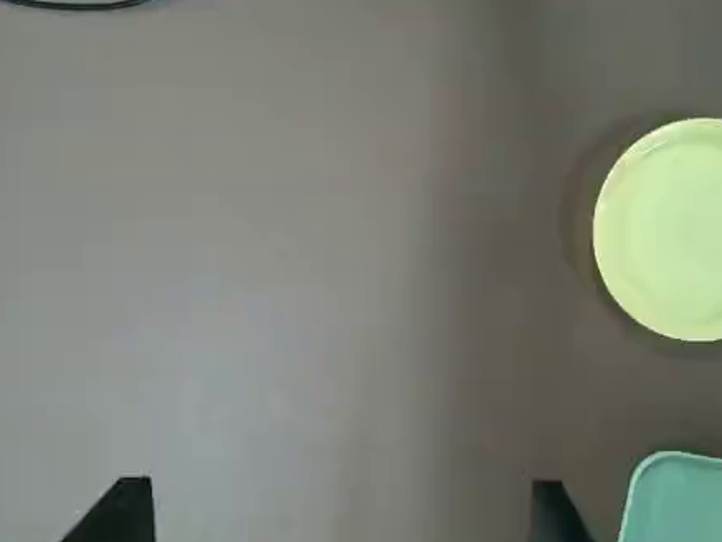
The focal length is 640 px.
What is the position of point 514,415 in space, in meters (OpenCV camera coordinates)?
(0.133, 0.125, 0.548)

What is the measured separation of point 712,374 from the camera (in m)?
0.545

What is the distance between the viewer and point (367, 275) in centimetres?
54.6

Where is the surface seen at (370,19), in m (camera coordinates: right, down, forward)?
(0.009, -0.212, 0.542)

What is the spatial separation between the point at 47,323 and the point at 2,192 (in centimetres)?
11.7

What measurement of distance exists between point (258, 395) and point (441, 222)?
0.706 ft

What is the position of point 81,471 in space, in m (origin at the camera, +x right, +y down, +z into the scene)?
(-0.240, 0.173, 0.553)

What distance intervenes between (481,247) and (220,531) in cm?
33.2

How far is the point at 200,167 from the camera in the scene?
0.546 meters

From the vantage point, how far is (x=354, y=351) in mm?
548

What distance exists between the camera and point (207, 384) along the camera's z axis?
55.0cm

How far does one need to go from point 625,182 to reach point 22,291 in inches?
20.45

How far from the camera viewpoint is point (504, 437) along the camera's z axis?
54.8 cm

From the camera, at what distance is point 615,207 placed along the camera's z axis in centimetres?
53.5

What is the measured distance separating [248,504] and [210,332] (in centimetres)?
15.2

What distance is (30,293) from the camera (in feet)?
1.806

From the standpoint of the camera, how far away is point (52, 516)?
554 mm

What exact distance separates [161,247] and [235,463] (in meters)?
0.196
